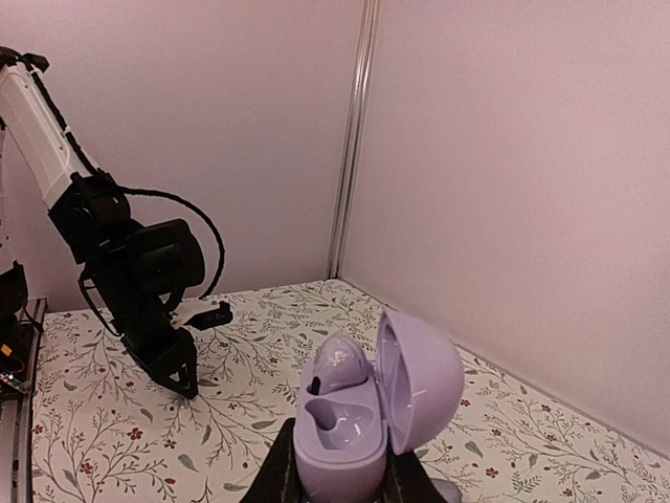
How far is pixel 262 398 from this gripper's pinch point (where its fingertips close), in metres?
0.40

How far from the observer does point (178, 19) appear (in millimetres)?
561

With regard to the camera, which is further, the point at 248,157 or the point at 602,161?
the point at 248,157

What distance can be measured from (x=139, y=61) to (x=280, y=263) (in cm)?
57.7

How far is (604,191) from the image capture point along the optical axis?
0.44 m

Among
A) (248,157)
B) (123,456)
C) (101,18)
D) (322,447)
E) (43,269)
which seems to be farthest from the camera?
(248,157)

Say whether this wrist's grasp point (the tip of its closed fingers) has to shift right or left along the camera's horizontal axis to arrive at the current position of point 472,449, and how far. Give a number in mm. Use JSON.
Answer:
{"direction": "right", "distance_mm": 174}

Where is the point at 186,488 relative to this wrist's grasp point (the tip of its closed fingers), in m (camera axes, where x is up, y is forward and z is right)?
(-0.187, 0.188, -0.151)

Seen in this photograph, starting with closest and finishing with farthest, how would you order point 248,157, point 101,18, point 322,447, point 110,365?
point 322,447 < point 110,365 < point 101,18 < point 248,157

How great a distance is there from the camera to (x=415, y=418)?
6.2 cm

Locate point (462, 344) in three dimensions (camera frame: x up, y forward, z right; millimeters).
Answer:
(-192, 679, 257)

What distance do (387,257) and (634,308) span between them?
548 millimetres

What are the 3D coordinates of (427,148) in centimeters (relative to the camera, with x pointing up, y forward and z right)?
(21.6, 72.2, 19.5)

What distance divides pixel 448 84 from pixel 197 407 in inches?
28.65

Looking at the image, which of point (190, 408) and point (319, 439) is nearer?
point (319, 439)

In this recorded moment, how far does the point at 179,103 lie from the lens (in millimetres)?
628

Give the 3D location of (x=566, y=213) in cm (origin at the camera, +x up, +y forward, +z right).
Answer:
(6.0, 50.0, 37.9)

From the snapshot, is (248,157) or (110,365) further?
(248,157)

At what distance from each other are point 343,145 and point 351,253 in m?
0.28

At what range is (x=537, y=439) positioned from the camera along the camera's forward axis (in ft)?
1.30

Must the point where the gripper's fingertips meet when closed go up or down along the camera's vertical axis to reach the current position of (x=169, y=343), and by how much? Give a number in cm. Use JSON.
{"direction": "down", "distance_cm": 5.2}

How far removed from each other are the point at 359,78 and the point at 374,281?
1.712ft

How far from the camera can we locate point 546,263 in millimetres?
534

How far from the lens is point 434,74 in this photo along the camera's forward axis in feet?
2.24

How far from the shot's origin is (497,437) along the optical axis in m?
0.41

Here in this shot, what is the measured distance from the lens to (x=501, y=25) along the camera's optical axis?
1.778ft

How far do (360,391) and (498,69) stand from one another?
68.2 cm
